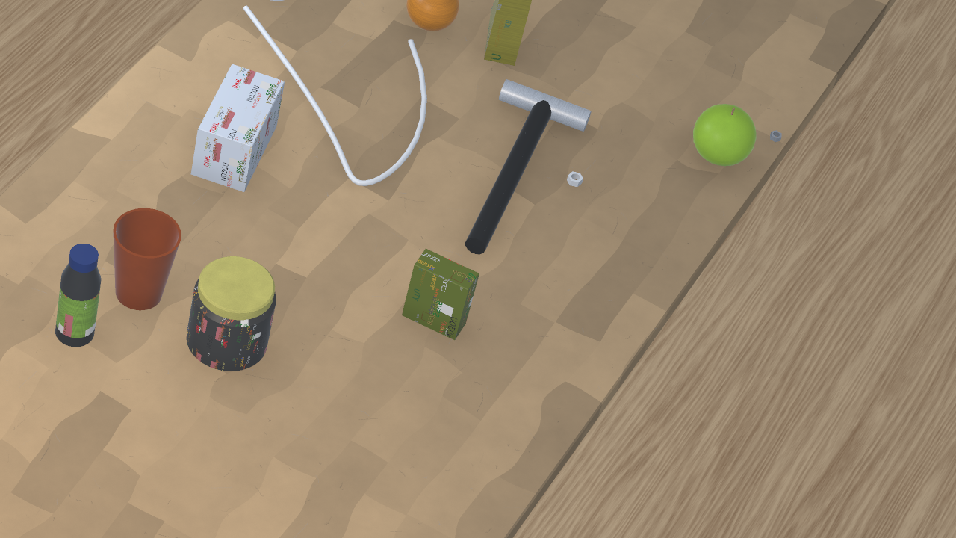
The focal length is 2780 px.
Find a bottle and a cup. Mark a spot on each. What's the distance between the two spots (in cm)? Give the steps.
Bottle: pixel (78, 297), depth ≈ 293.4 cm
Cup: pixel (143, 256), depth ≈ 296.8 cm
Offset across the image ≈ 7.7 cm
Depth offset = 296.8 - 293.4 = 3.4 cm
Total distance = sqrt(offset across the image^2 + depth offset^2) = sqrt(7.7^2 + 3.4^2) = 8.4 cm
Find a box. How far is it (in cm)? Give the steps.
Position in the image: (440, 294)
Opposite edges: (410, 280), (469, 307)
Size in the image = sqrt((469 - 410)^2 + (307 - 280)^2) = 65 px
Actual size ≈ 7.2 cm
Depth = focal length * actual size / size in the image = 2780 * 7.2 / 65 = 307.9 cm
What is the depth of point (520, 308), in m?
3.152
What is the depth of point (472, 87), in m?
3.385
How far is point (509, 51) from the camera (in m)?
3.408
